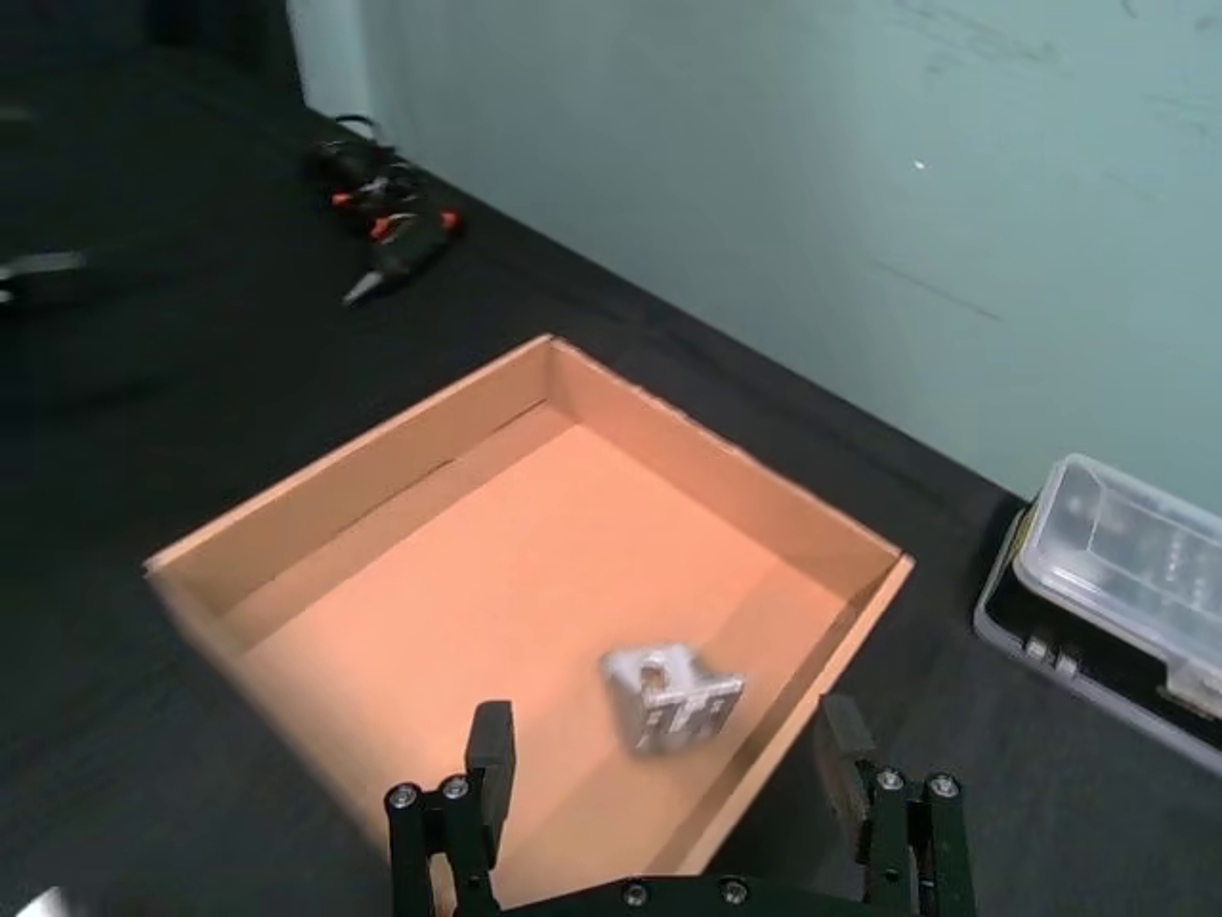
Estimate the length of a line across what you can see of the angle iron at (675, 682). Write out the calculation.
Real span ≈ 3.8 cm
Endpoints: (663, 646), (696, 742)
Apparent span = √((696 - 663)² + (742 - 646)²) = 102 px
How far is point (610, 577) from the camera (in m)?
0.32
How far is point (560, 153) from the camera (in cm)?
85.0
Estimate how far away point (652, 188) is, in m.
0.79
